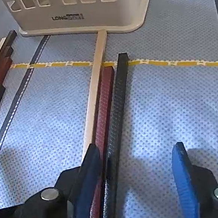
From the viewpoint of this photo, the blue cloth at pixel (x=197, y=110) is 136 mm away.
Point (x=17, y=70) lies at roughly 198 mm from the camera.
The scene depth at point (x=143, y=6) is 194 mm.
Measured from the camera, point (x=162, y=49) is 169 mm away.
From the camera's viewpoint, the closer of point (x=30, y=54) and point (x=151, y=156) is point (x=151, y=156).
